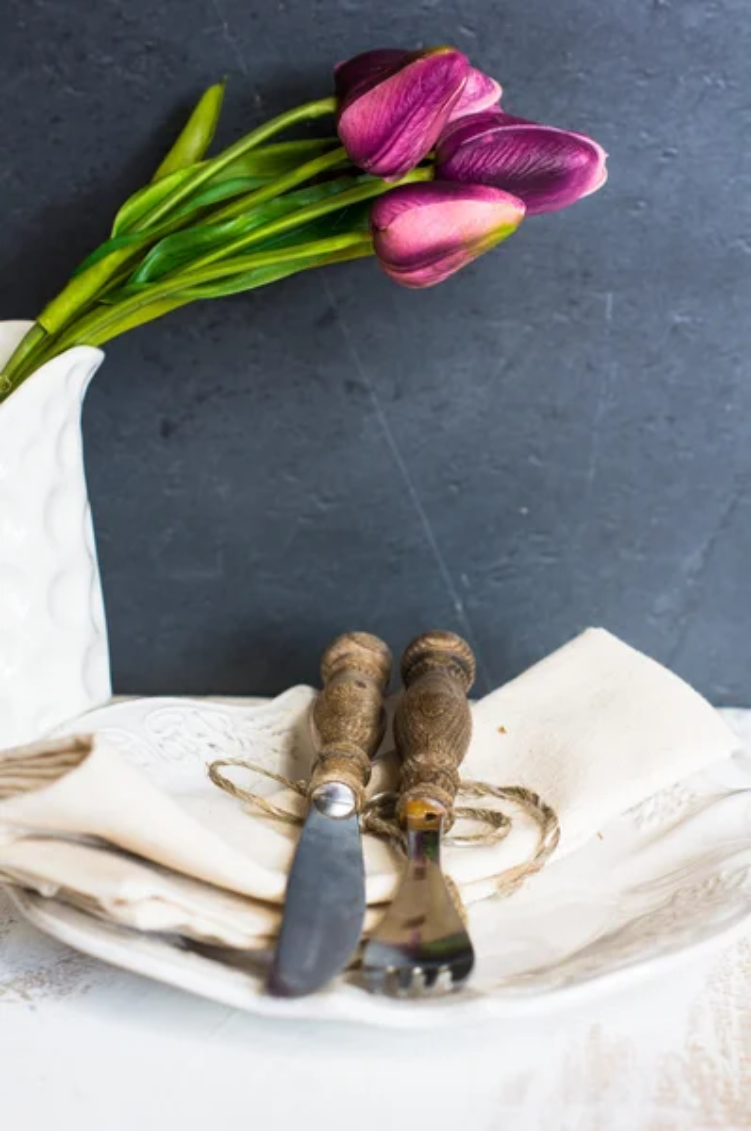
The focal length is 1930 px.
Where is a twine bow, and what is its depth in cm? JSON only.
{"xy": [393, 834], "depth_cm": 74.2}
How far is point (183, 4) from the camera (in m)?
0.873
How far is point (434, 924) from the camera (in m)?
0.675
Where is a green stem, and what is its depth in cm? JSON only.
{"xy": [191, 278], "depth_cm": 77.9}
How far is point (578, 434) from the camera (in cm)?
92.1
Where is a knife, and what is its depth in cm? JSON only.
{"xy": [333, 820], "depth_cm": 72.9}
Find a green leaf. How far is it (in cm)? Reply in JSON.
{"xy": [227, 232], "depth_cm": 79.0}
